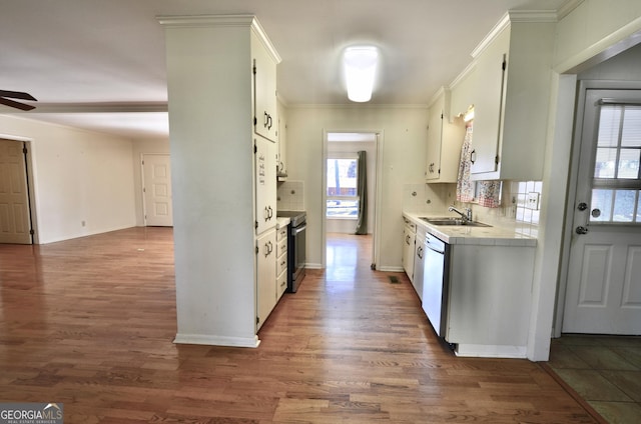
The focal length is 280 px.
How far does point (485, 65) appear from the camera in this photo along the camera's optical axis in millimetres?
2201

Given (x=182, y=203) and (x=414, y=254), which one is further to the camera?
(x=414, y=254)

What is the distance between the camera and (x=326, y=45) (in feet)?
7.52

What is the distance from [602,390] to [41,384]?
3452 mm

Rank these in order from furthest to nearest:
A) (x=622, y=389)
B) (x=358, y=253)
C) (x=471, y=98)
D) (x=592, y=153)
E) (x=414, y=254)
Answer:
(x=358, y=253), (x=414, y=254), (x=471, y=98), (x=592, y=153), (x=622, y=389)

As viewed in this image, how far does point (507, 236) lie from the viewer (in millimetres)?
2068

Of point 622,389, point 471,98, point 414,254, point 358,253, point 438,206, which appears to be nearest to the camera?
point 622,389

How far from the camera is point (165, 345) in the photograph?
217 centimetres

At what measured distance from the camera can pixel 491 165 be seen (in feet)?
6.77

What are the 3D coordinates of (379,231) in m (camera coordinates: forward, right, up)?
(4.08, 0.85, -0.28)

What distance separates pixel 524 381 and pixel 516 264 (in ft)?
2.46

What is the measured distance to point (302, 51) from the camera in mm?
2410

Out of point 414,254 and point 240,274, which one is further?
point 414,254

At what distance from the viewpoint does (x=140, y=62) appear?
9.04 ft

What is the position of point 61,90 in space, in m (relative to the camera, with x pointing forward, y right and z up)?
(3.67, -3.38, 1.59)

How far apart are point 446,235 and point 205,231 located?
1.79 m

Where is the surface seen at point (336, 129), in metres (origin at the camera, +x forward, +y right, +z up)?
(4.00, 0.22, 1.18)

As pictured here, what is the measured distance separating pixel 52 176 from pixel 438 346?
7259 millimetres

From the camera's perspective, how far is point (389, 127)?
397cm

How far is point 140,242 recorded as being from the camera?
18.7 ft

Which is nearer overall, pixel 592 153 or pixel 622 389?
pixel 622 389

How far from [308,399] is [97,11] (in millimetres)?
2831

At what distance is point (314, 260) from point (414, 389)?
256 centimetres
